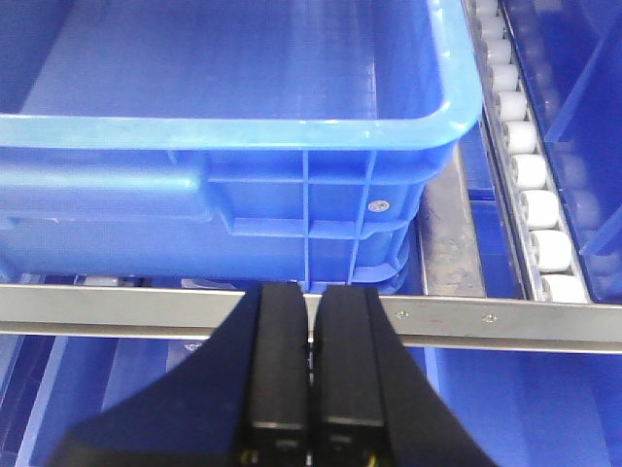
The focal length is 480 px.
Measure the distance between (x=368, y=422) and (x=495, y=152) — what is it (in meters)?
0.38

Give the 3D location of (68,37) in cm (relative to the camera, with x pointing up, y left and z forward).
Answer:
(15.8, 20.9, 44.3)

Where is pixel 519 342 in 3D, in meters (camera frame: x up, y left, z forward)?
(-0.095, -0.159, 0.349)

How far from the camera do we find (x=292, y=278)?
31.3 cm

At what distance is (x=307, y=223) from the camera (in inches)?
9.40

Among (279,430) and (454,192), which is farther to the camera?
(454,192)

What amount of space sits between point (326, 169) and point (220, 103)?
22.1cm

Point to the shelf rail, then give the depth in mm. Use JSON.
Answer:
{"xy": [505, 315], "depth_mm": 312}

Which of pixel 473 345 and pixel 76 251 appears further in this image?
pixel 473 345

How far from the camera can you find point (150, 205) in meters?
0.20

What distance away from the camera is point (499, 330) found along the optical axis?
33.1 cm

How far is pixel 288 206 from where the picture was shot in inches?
9.35

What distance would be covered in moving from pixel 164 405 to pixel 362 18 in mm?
436

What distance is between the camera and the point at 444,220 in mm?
329

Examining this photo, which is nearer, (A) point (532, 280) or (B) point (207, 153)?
(B) point (207, 153)

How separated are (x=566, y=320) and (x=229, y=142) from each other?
0.841 feet

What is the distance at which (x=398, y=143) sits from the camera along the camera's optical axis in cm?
18.0

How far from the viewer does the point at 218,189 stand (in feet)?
0.72
